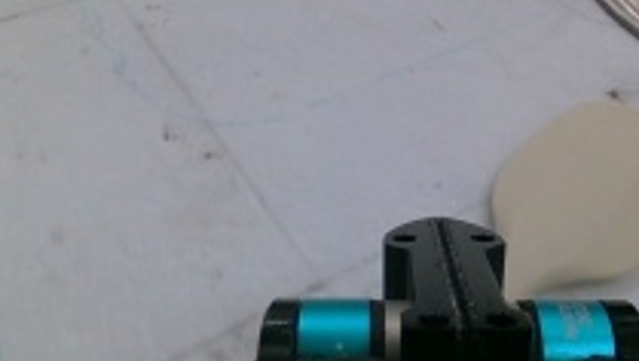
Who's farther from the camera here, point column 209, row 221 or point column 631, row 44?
Point column 631, row 44.
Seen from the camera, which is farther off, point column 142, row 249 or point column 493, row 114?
Point column 493, row 114.
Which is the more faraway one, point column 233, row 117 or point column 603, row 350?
Point column 233, row 117.
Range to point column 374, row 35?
About 8.1 inches.
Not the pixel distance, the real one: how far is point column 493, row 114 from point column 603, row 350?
About 4.5 inches.
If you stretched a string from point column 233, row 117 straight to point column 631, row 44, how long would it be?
About 4.9 inches.
